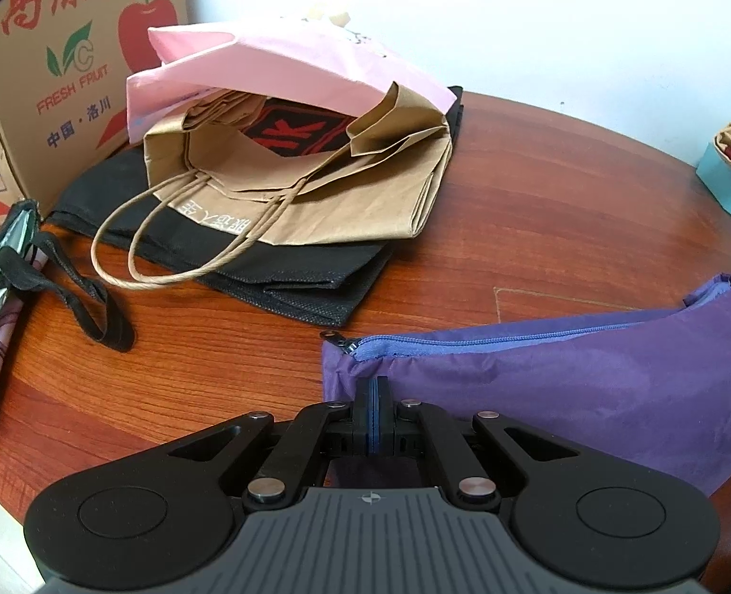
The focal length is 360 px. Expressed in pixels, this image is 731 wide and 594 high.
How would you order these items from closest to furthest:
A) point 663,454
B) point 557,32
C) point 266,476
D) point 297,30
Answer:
point 266,476
point 663,454
point 297,30
point 557,32

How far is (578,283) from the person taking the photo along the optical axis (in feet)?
0.75

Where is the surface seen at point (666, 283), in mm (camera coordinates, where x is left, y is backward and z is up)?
(-262, -234, 12)

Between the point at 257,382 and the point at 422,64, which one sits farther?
the point at 422,64

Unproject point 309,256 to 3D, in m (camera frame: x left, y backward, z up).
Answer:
(0.032, -0.205, 0.023)

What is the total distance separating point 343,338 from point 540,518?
140mm

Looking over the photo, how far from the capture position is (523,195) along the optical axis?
0.30 metres

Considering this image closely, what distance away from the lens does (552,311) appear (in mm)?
210

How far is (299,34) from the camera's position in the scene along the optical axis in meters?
0.18

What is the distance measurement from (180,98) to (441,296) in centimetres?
23.2

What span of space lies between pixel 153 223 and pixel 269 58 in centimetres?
14.2

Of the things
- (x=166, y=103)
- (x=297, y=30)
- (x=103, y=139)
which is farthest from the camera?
(x=103, y=139)

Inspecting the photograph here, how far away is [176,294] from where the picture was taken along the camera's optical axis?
0.21 meters

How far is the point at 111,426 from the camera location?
0.15 metres

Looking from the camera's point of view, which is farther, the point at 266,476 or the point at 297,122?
the point at 297,122

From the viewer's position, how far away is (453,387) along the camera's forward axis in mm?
162

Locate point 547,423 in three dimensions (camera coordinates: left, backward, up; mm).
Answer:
(-88, -151, -61)

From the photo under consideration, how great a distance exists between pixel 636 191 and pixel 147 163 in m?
0.51

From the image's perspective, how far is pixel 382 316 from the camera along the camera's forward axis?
0.20m

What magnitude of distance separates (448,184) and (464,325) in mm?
155

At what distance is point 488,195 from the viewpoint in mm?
295

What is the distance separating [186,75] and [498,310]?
236 millimetres

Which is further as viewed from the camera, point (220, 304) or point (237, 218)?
point (237, 218)
